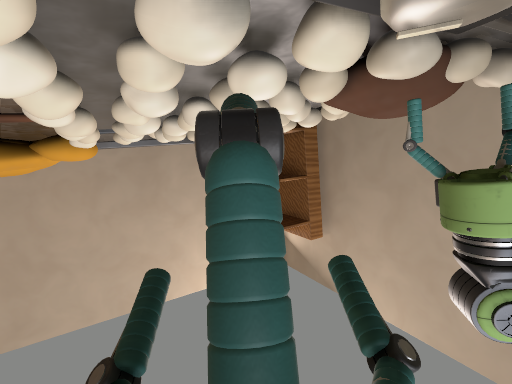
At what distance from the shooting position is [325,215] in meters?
2.53

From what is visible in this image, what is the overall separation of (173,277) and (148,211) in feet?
2.38

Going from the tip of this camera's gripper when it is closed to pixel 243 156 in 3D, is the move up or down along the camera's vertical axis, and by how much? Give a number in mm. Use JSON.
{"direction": "up", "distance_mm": 24}

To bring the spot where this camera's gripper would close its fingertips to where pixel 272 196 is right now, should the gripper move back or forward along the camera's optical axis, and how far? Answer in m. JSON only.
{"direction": "back", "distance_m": 0.087}

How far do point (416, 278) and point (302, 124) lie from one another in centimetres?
138.7

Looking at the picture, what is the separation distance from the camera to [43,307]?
220.2 centimetres

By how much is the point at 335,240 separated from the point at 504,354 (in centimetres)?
126.5

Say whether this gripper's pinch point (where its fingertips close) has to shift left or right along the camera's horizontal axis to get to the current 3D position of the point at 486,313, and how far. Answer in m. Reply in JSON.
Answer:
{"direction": "right", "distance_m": 0.232}

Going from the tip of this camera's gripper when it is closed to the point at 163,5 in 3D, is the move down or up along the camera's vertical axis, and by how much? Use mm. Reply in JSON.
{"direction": "up", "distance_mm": 183}

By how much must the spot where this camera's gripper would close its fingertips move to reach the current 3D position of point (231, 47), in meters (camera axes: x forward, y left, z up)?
(0.138, 0.021, 0.164)

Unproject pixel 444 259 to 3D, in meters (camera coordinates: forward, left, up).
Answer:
(1.629, -1.158, -0.415)

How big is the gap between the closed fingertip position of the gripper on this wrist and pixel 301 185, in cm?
237.2

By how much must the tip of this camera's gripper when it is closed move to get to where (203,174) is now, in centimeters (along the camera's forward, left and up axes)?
(-8.1, 0.6, 2.1)

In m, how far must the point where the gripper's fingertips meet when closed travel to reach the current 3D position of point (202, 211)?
2.71

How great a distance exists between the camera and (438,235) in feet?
5.38

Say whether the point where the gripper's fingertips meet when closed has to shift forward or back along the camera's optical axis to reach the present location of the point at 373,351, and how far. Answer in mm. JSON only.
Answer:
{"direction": "back", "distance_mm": 24}

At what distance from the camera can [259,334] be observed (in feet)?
0.12

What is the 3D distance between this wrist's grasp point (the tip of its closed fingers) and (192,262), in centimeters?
281.0

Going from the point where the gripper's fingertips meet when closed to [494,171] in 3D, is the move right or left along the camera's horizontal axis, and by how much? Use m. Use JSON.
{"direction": "right", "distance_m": 0.238}

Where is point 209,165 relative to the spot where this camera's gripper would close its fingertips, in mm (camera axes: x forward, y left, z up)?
(-85, 4, 22)
